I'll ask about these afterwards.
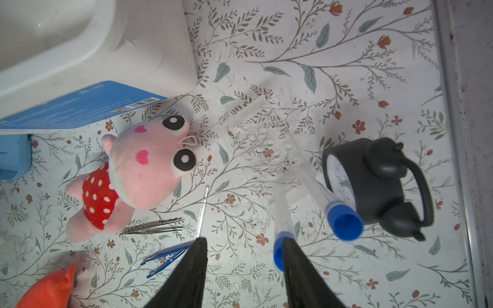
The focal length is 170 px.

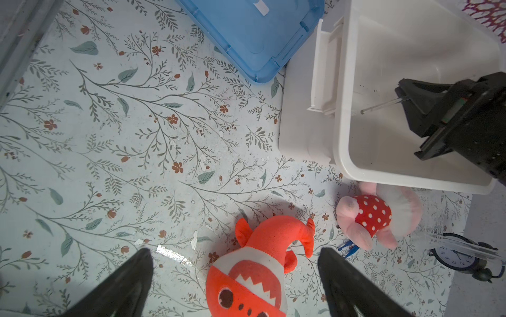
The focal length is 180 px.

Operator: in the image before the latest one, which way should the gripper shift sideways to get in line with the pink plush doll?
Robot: Left.
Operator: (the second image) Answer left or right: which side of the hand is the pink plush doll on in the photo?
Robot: Right.
